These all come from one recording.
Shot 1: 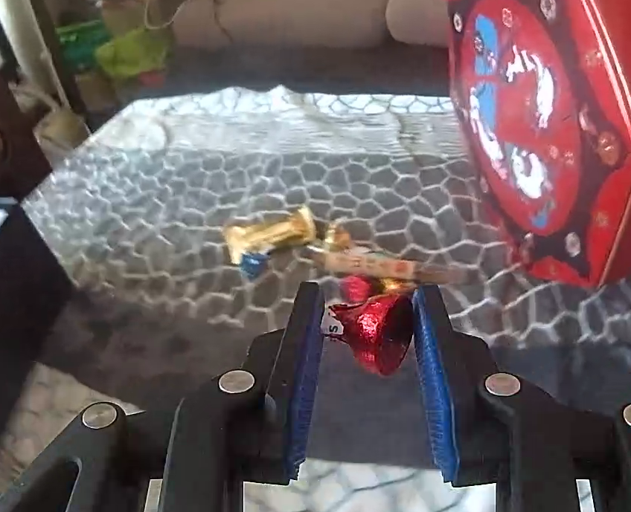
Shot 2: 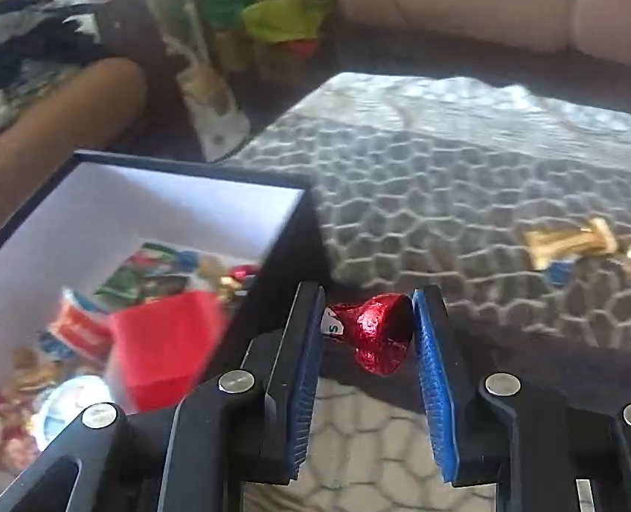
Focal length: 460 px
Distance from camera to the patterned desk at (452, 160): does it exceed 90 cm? no
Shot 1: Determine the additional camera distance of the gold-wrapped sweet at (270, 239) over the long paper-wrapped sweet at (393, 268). My estimate is 6.1 cm.
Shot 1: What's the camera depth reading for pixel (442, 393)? Its depth is about 8.3 cm.
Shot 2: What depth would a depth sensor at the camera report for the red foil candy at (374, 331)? The camera is 11.9 cm from the red foil candy at (374, 331).
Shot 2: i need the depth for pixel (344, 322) 12.6 cm or so.
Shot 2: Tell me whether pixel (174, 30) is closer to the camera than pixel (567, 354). no
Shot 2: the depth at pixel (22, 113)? Its depth is about 78.5 cm.
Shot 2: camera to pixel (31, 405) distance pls Estimated at 33.7 cm.
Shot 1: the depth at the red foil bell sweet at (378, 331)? Depth: 12.1 cm.
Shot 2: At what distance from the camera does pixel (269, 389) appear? Maybe 9.0 cm.
